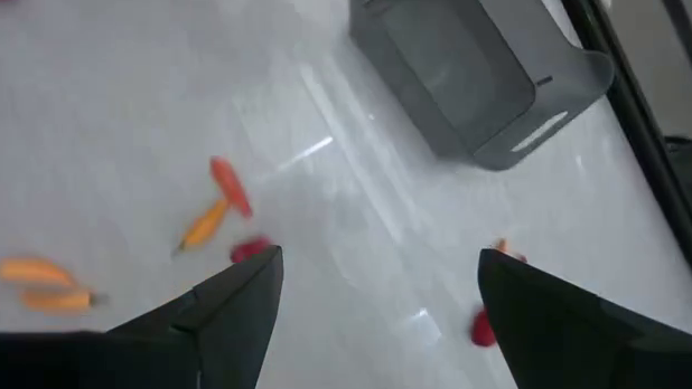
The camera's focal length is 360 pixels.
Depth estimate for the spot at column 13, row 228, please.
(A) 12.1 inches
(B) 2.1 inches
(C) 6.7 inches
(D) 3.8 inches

A

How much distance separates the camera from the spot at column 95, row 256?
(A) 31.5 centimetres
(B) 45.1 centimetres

A

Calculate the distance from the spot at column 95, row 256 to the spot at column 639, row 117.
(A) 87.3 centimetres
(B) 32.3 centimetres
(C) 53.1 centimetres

C

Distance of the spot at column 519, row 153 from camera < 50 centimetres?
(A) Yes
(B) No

A

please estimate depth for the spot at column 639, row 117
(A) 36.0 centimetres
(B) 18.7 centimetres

A

